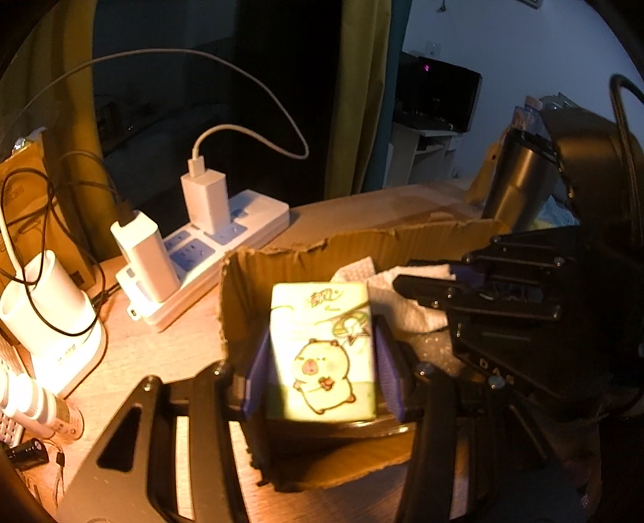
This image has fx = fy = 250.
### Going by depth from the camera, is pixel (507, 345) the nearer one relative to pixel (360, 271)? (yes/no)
Yes.

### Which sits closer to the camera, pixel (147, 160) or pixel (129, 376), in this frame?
Pixel (129, 376).

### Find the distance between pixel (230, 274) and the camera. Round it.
14 cm.

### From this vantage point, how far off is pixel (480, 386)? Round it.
7 cm.

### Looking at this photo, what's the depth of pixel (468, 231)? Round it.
20 cm.

